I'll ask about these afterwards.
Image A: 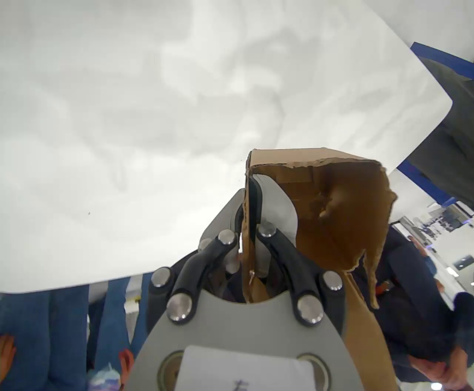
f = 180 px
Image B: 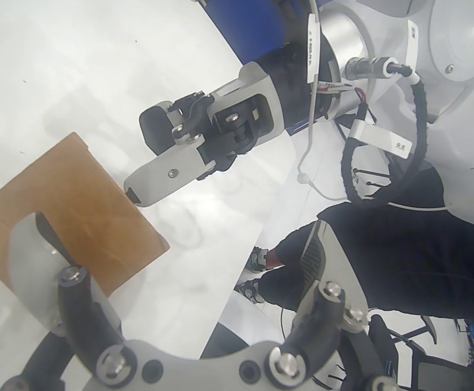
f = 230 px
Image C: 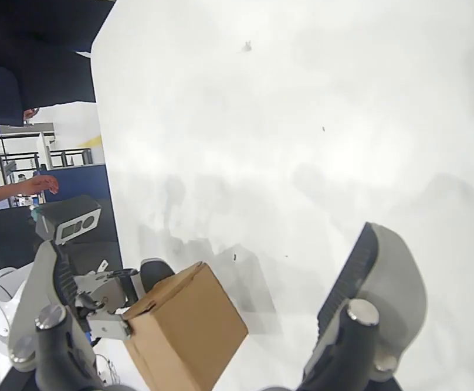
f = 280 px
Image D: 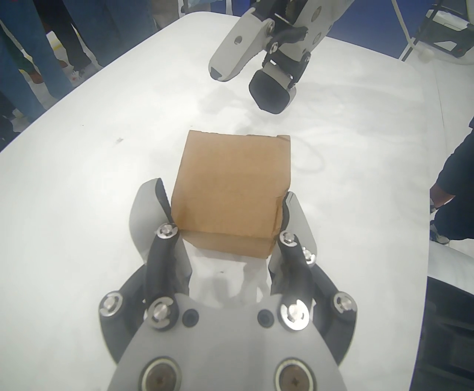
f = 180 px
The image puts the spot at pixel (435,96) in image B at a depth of 7.7 inches.
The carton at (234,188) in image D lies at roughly 4.8 inches from the camera.
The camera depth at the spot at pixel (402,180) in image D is 8.7 inches.
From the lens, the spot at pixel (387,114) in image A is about 12.7 inches away.
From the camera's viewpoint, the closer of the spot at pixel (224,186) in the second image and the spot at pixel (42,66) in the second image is the spot at pixel (42,66) in the second image.
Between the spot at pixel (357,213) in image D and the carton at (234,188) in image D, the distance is 6.7 inches.
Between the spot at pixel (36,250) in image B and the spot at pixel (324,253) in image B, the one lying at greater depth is the spot at pixel (324,253) in image B.
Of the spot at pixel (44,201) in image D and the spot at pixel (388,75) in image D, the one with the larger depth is the spot at pixel (388,75) in image D.
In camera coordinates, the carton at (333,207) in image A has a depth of 6.7 inches.
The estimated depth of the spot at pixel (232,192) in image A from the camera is 13.0 inches.
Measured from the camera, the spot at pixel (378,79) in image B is 6.4 inches away.
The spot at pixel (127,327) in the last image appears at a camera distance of 2.4 inches.
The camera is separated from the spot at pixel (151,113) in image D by 11.0 inches.
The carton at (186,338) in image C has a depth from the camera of 8.9 inches.
